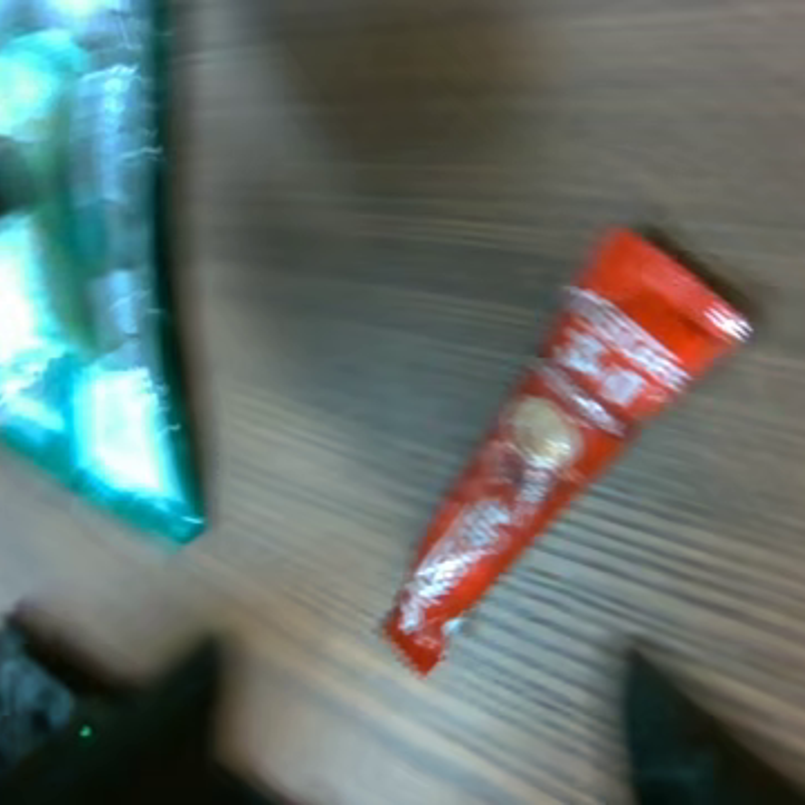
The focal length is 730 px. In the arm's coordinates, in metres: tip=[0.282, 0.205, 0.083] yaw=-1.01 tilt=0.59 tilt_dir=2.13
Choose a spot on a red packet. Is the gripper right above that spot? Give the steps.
Red packet: pixel (642, 332)
Going straight down, the gripper lands at: (649, 415)
Offset right in the image ≈ -0.003 m
Offset up in the image ≈ 0.020 m
Image right, in the arm's axes = (cos(yaw), sin(yaw)) = (cos(-1.01), sin(-1.01)) = (0.532, -0.847)
Image up, in the arm's axes = (-sin(yaw), cos(yaw)) = (0.847, 0.532)
Move = offset right × image right + offset up × image up = -0.003 × (0.532, -0.847) + 0.020 × (0.847, 0.532) = (0.015, 0.013) m
Goal = tip + move = (0.282, 0.205) + (0.015, 0.013) = (0.297, 0.218) m
Distance to move = √(0.015² + 0.013²) = 0.01985 m
Lined up (within 0.02 m)? 0.01985 < 0.02, so yes
